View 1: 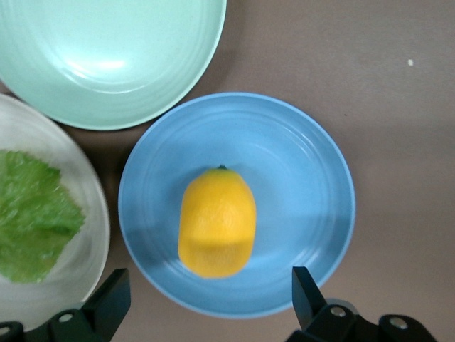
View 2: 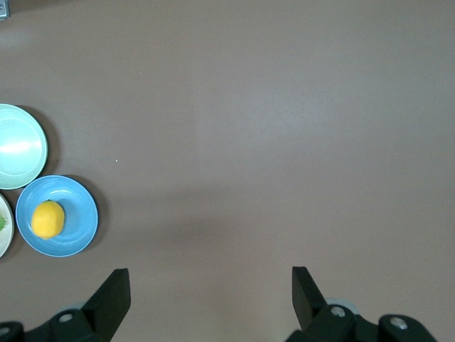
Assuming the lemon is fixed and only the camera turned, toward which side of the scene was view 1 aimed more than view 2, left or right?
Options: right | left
left
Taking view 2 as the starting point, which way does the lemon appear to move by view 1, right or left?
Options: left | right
right
